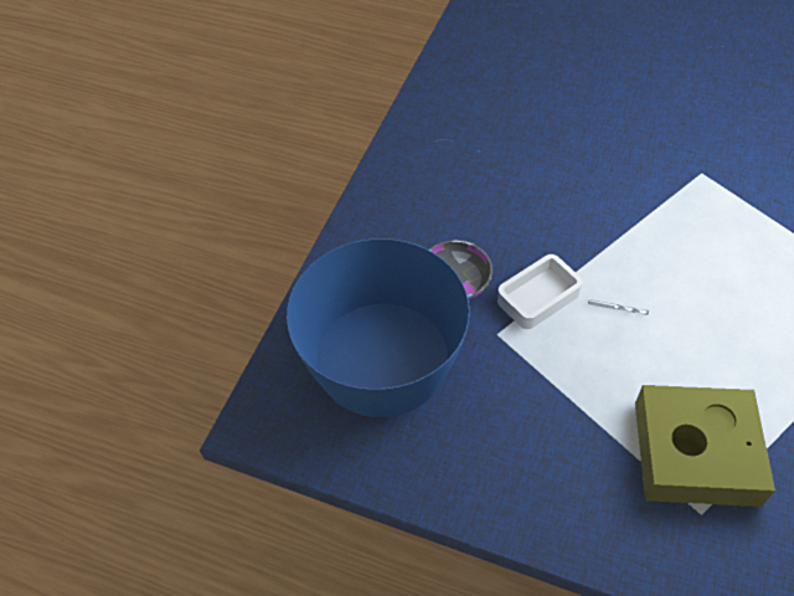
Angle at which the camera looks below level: 54 degrees
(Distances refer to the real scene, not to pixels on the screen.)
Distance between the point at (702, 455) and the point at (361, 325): 17.2 inches
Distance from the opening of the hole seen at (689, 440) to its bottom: 1.5 inches
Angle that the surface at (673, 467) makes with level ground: 0 degrees
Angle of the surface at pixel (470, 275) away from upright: 90 degrees
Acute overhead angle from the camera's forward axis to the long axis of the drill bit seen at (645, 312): 73 degrees
